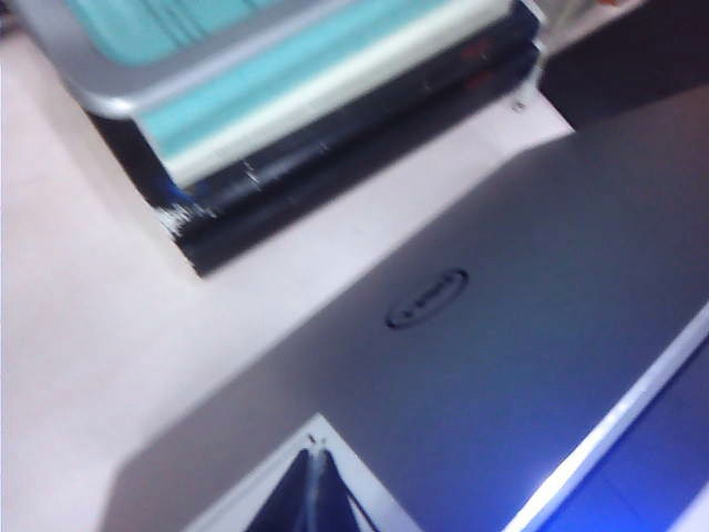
Q1. Estimate the distance between the camera and point (470, 180). [centimetres] Reply in plain English.
A1. From the viewpoint of this photo, point (470, 180) is 35.6 cm away.

Q2. Depth reading at point (434, 212), in centimetres? Reply in plain English.
A2. Point (434, 212) has a depth from the camera of 34.5 cm.

Q3. Guess how far point (289, 316) is from the lens. [centimetres] Reply in plain English.
A3. Along the camera's viewing axis, point (289, 316) is 31.4 cm out.

Q4. distance from camera to point (11, 273), in centimetres? Reply in plain English.
A4. From the look of it, point (11, 273) is 30.5 cm from the camera.

Q5. how far point (11, 273) from point (289, 316)
[centimetres] Reply in plain English.
A5. distance from point (11, 273) to point (289, 316) is roughly 16.9 cm

Q6. what's the real distance point (86, 239) to point (434, 212)
[centimetres] Reply in plain English.
A6. The distance of point (86, 239) from point (434, 212) is about 22.4 cm.

Q7. Give me the direct distance from point (470, 180) to point (276, 237). [centimetres] Reply in plain English.
A7. The straight-line distance between point (470, 180) and point (276, 237) is 14.2 cm.

